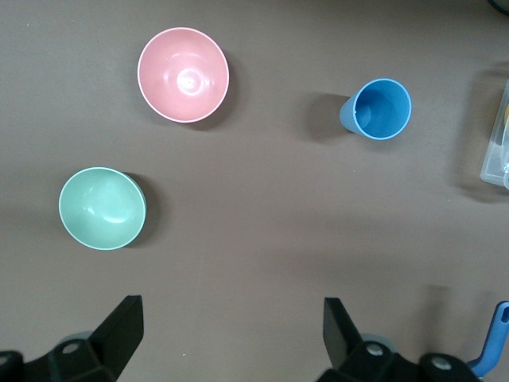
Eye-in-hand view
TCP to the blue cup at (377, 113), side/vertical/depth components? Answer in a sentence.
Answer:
The three-part move needed to put the fingertips on the blue cup at (377, 113) is 8.4 in to the right, 5.9 in up and 14.1 in forward.
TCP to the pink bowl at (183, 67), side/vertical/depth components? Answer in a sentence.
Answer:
The three-part move needed to put the fingertips on the pink bowl is 4.1 in to the left, 8.7 in up and 14.1 in forward.
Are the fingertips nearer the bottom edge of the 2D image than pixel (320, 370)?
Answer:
No.
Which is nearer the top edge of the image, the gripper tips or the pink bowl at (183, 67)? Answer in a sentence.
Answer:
The pink bowl at (183, 67) is nearer the top of the image than the gripper tips.
